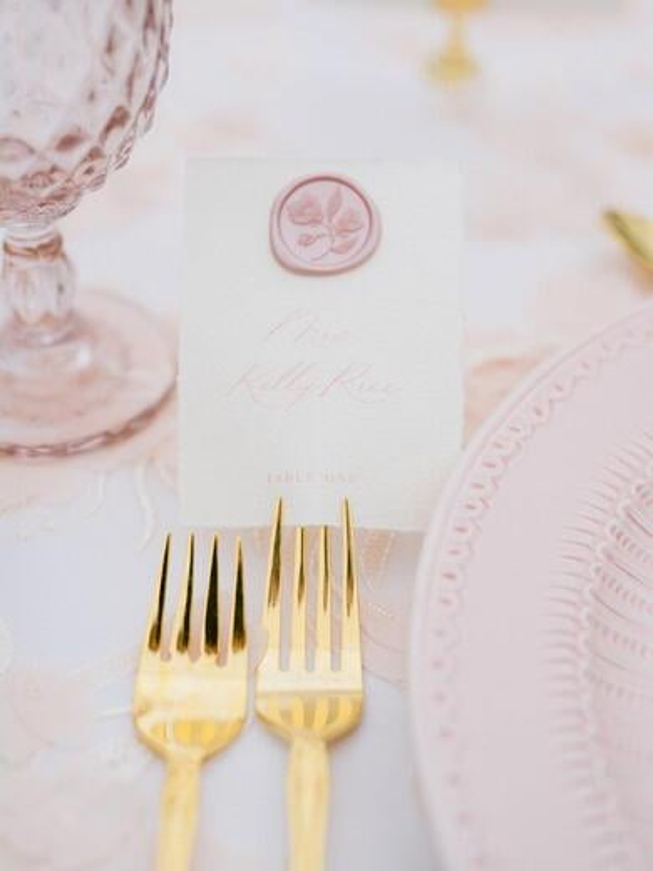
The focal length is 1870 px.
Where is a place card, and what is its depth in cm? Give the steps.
Position in the image: (320, 340)
Edges: (307, 521), (330, 163)
Apparent span = √((330 − 307)² + (521 − 163)²) = 359 px
Real span ≈ 8.6 cm
Distance from the camera = focal length × real span / apparent span = 1870 × 8.6 / 359 = 44.8 cm
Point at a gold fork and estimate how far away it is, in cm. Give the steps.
Position in the image: (310, 685)
Edges: (307, 870), (344, 505)
Apparent span = √((344 − 307)² + (870 − 505)²) = 367 px
Real span ≈ 7.9 cm
Distance from the camera = focal length × real span / apparent span = 1870 × 7.9 / 367 = 40.3 cm
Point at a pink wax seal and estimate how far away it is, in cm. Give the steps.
Position in the image: (323, 225)
Edges: (270, 230), (379, 221)
Apparent span = √((379 − 270)² + (230 − 221)²) = 109 px
Real span ≈ 2.6 cm
Distance from the camera = focal length × real span / apparent span = 1870 × 2.6 / 109 = 44.6 cm
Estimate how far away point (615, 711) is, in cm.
39.0
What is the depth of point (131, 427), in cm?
48.5
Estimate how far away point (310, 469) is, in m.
0.444
